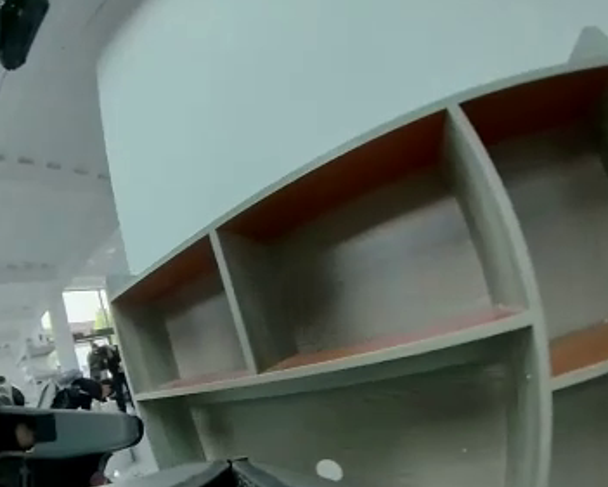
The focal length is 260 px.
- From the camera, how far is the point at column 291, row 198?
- 14.4 in
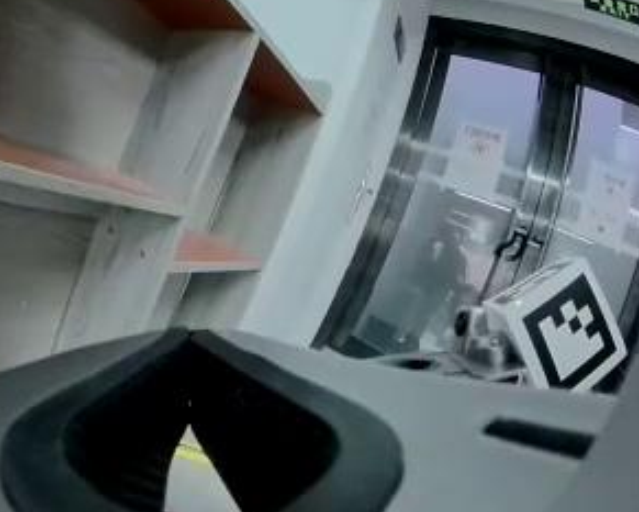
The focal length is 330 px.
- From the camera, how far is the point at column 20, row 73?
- 7.5 in
